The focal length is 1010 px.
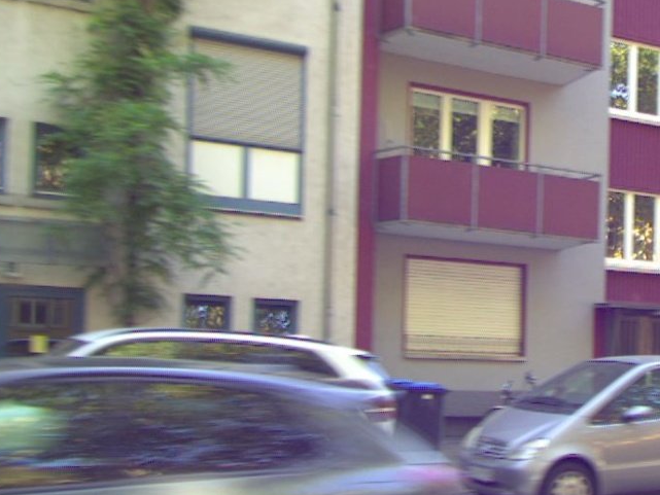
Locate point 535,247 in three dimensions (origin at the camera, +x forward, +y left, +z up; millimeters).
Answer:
(17658, -3617, 23)

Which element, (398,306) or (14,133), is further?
(398,306)

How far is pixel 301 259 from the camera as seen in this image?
15671 millimetres

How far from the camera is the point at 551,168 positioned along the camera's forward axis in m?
16.6

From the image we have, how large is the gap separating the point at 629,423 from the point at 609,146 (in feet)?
32.6

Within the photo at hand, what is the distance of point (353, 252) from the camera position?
16020mm

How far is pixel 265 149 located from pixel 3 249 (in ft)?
12.5

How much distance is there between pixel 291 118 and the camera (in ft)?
51.9

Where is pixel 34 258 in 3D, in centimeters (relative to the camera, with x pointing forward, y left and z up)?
(1441, 382, -19)

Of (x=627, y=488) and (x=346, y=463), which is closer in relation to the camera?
(x=346, y=463)

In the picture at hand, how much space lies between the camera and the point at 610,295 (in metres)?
17.8

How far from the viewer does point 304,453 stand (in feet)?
13.4

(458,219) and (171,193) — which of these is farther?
(458,219)

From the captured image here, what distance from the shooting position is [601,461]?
9495 millimetres

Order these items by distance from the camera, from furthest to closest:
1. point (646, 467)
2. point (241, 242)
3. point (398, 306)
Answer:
point (398, 306) > point (241, 242) > point (646, 467)

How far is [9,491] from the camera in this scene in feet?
12.4

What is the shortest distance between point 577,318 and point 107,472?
14963 mm

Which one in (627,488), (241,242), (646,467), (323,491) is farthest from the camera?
(241,242)

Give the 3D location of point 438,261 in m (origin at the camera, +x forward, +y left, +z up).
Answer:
(17.14, -1.83, -0.23)

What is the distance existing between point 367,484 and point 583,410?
5781mm

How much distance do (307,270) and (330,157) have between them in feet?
5.55

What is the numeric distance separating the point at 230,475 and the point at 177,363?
20.1 inches

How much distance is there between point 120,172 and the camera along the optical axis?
14263 millimetres
